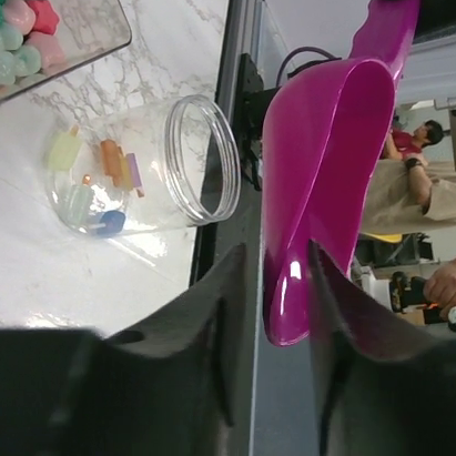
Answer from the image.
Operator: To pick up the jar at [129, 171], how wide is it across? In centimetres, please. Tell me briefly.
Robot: The width of the jar at [129, 171] is 8.1 cm.
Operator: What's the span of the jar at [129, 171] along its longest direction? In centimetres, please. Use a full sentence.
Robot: The longest visible dimension of the jar at [129, 171] is 12.9 cm.
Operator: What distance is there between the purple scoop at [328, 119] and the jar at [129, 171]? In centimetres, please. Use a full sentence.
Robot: The vector from the purple scoop at [328, 119] to the jar at [129, 171] has a length of 16.1 cm.
